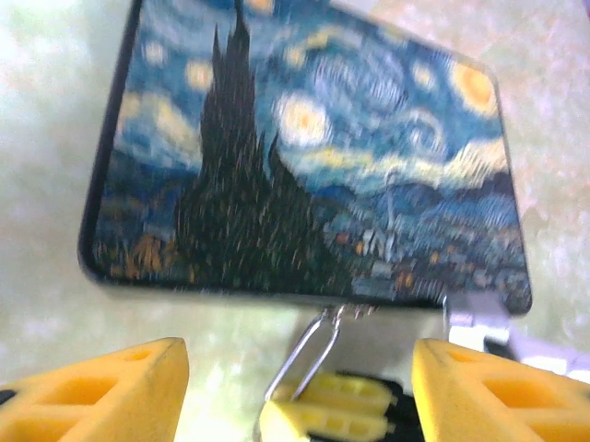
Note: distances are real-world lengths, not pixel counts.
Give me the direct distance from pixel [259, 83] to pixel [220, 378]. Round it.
~0.17 m
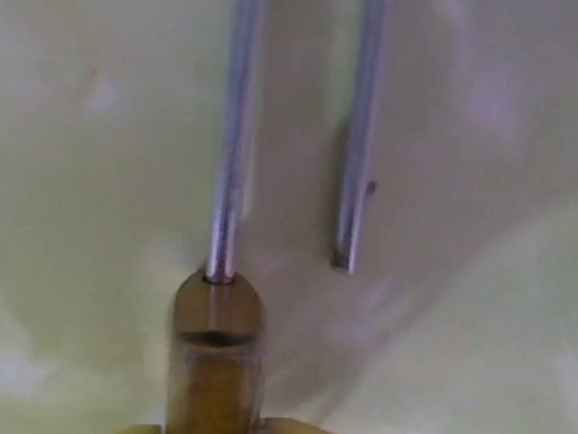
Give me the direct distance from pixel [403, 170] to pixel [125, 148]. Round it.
~0.05 m
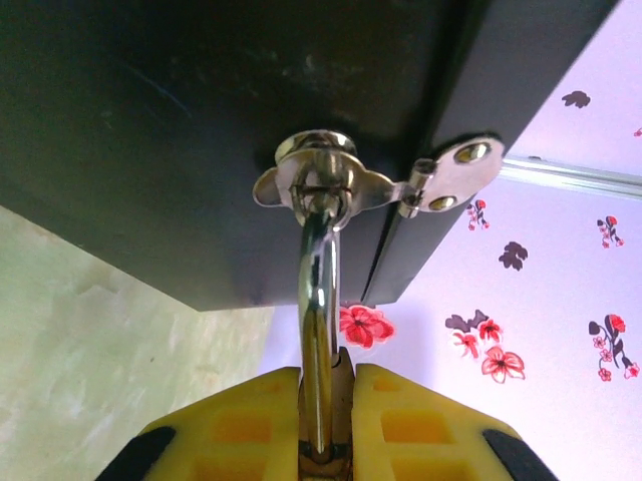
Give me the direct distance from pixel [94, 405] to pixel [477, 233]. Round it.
~0.69 m
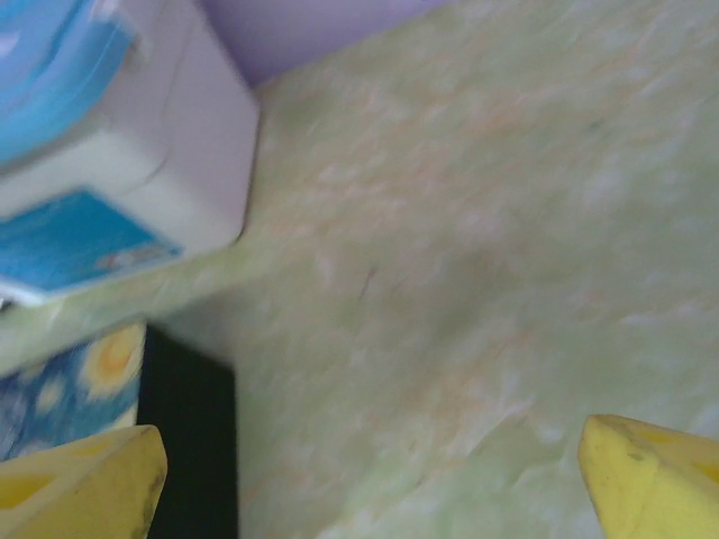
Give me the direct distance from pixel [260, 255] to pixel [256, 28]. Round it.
~0.27 m
